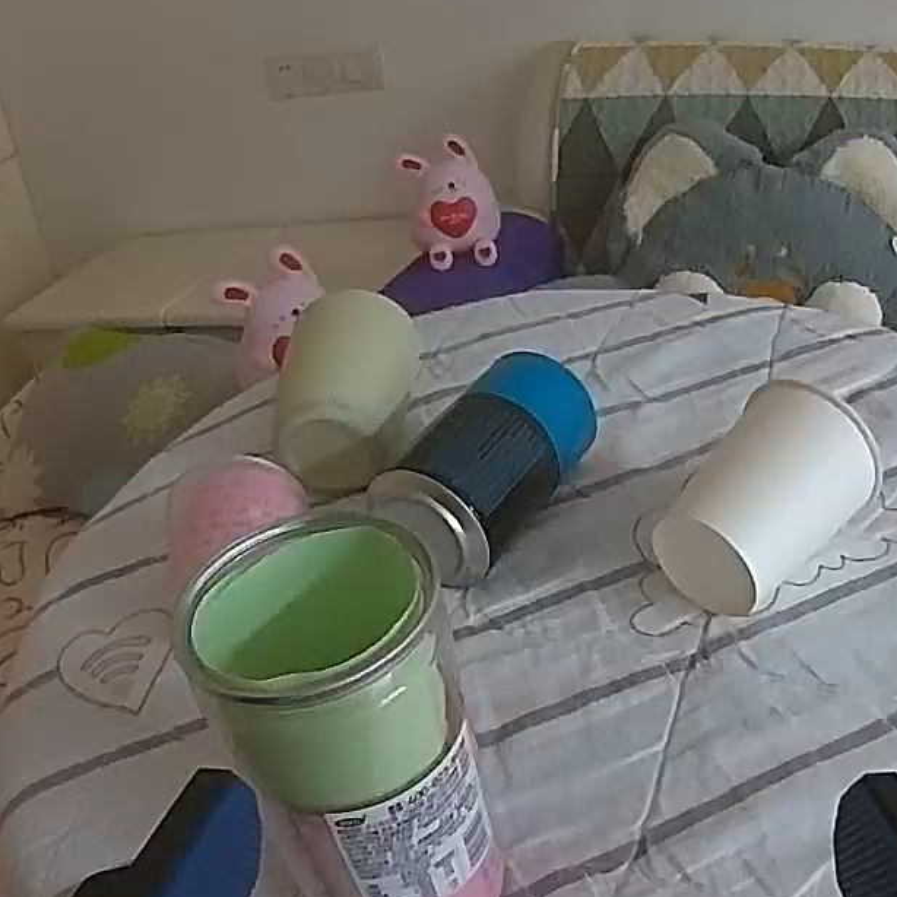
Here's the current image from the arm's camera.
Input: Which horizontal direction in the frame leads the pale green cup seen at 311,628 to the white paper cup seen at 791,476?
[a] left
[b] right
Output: b
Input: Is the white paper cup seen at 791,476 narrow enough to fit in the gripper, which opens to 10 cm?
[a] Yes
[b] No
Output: a
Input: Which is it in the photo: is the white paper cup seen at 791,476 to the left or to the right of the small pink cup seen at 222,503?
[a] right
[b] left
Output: a
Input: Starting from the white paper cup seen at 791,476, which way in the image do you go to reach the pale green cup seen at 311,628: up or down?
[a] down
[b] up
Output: a
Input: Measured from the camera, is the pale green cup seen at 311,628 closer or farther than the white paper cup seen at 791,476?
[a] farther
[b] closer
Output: b
